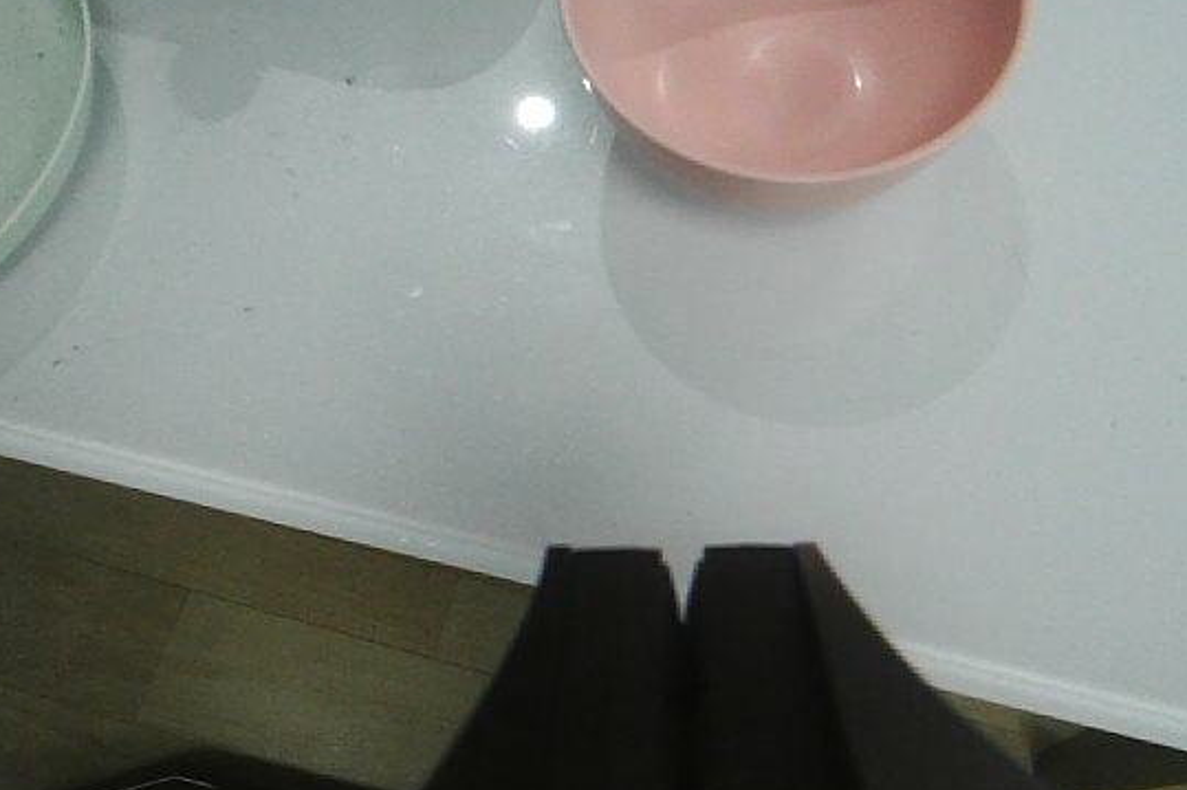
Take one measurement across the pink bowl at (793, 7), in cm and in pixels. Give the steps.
Actual size ≈ 13.0 cm
Opposite edges: (562, 8), (1025, 8)
Size in pixels = 1025 - 562 = 463 px
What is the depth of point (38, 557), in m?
1.106
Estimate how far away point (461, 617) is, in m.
1.087
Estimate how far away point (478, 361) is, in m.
0.328
